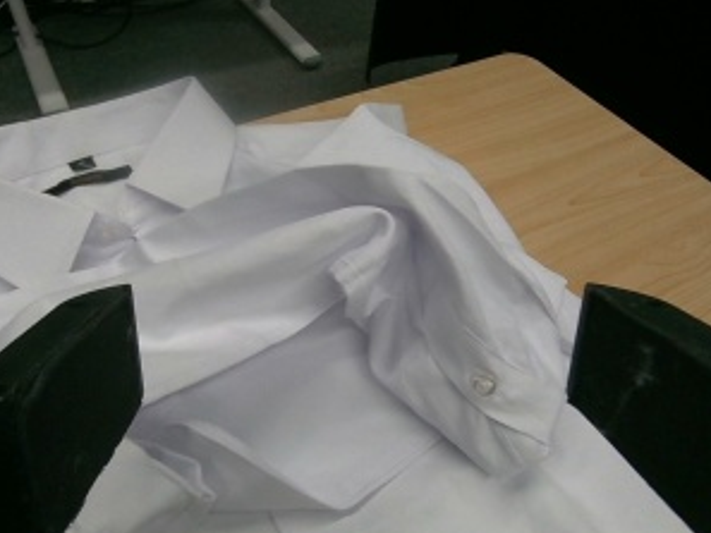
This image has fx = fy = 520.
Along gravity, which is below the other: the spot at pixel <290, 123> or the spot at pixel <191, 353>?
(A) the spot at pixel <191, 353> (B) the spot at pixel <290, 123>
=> B
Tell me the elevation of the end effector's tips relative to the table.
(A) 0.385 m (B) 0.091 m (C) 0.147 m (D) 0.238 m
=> C
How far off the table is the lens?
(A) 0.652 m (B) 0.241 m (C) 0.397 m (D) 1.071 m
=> B
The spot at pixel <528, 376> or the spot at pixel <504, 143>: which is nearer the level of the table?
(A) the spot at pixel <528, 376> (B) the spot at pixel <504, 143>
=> B
